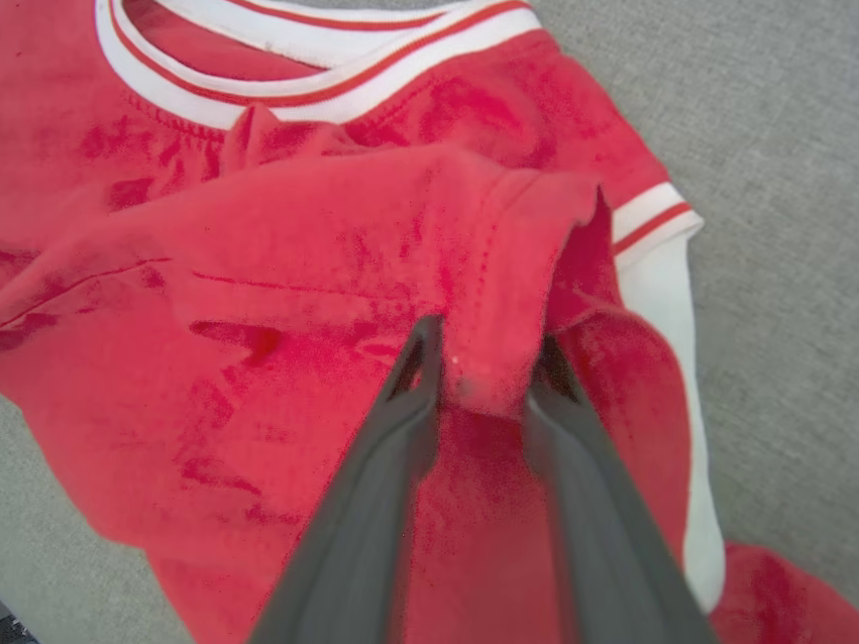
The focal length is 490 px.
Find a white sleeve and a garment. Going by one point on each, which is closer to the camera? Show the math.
White sleeve: at (656, 274), depth ~ 13.3 cm
Garment: at (104, 282), depth ~ 15.5 cm
Compare the depths: 13.3 < 15.5
Closer to the camera: white sleeve
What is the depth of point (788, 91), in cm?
14.3
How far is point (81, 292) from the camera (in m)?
0.157
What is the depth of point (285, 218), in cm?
12.4
